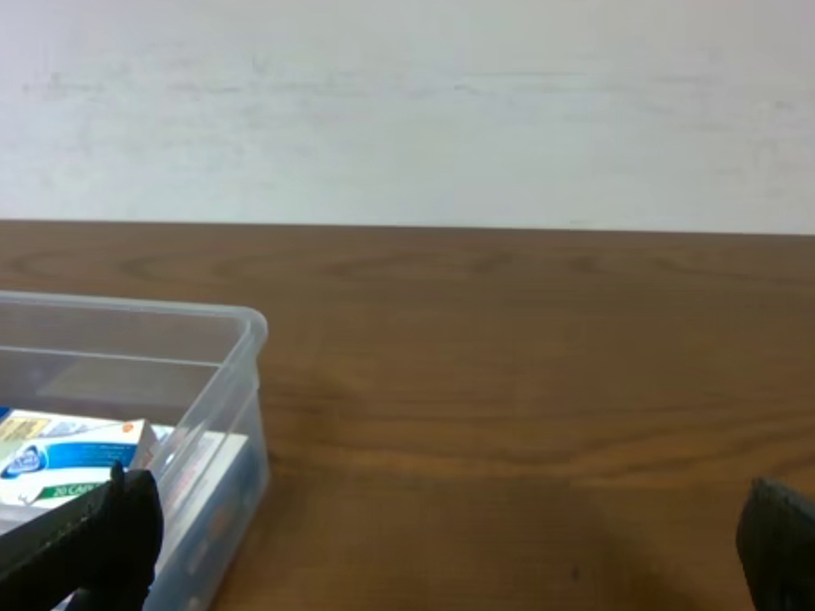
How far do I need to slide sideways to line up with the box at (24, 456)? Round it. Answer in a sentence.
Lining my fingers up with the box at (24, 456) takes a sideways move of 18 cm left.
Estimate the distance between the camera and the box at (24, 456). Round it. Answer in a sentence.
The distance from the camera to the box at (24, 456) is 24 cm.
